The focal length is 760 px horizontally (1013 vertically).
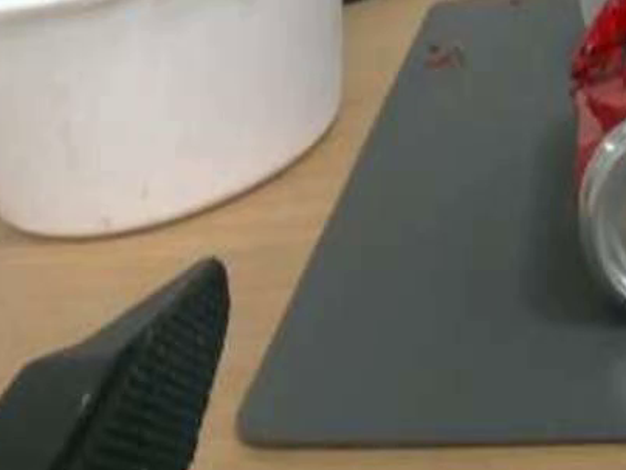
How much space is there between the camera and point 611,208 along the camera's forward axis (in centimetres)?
22.3

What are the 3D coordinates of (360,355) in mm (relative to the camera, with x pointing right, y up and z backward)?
(17, -31, -261)

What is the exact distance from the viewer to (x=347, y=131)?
0.421m

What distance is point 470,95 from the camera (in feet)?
1.364

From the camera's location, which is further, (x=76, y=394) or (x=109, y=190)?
(x=109, y=190)

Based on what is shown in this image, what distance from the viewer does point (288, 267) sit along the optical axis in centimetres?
32.3

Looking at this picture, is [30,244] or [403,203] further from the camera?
[30,244]

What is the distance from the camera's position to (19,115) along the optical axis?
354 millimetres

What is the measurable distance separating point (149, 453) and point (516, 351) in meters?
0.163

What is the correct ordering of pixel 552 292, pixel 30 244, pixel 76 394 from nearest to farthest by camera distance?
1. pixel 76 394
2. pixel 552 292
3. pixel 30 244

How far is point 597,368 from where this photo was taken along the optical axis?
223 millimetres

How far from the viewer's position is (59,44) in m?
0.330

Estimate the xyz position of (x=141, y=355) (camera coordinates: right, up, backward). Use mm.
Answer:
(-20, -11, -100)

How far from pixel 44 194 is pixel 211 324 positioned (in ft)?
0.907

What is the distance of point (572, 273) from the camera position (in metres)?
0.264

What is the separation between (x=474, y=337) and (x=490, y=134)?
0.138 meters

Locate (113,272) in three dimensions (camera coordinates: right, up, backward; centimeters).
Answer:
(-8.4, -1.2, -35.7)

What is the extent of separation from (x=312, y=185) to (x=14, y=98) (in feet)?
0.425

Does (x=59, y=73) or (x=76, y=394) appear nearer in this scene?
(x=76, y=394)

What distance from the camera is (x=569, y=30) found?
0.462 meters

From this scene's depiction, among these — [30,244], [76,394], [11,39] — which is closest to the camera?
[76,394]

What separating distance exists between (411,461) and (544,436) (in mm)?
39

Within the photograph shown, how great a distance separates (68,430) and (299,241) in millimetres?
252
